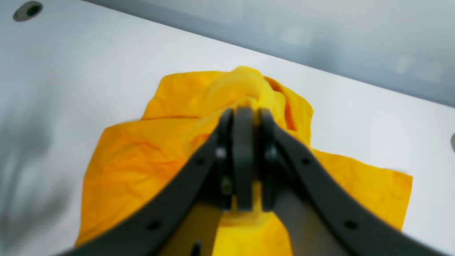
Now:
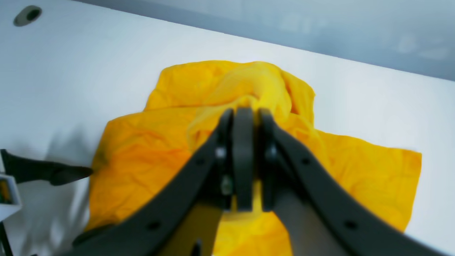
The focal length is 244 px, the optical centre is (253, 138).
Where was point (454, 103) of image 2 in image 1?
[446, 128]
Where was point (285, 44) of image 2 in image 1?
[286, 56]
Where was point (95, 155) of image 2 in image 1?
[89, 164]
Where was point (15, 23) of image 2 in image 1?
[15, 18]
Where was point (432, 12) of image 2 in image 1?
[432, 37]
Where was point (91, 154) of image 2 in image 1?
[86, 163]
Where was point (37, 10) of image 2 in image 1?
[38, 6]
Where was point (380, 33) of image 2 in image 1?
[380, 53]
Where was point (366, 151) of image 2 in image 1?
[360, 172]
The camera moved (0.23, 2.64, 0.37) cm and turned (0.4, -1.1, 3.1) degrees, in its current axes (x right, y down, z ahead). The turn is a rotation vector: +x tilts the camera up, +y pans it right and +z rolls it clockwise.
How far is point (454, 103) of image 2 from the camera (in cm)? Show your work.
Same point in image 1: (446, 128)
Lens distortion: small
Without the rotation = (446, 128) rotated by (-0.4, 1.1, -3.1) degrees = (453, 119)
Disparity in y = 119 − 103 = 16 px
Pixels from centre = 119 − 138 = -19 px
Depth = (focal length × move down − pixels from centre × move ahead) / disparity = (244 × 2.64 − (-19) × 0.37) / 16 = (644.16 − (-7.03)) / 16 = 651.19 / 16 = 40.7 cm
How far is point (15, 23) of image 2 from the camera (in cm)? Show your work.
Same point in image 1: (15, 18)
Lens distortion: too large to triangulate
Depth by eye ≈ 53.7 cm
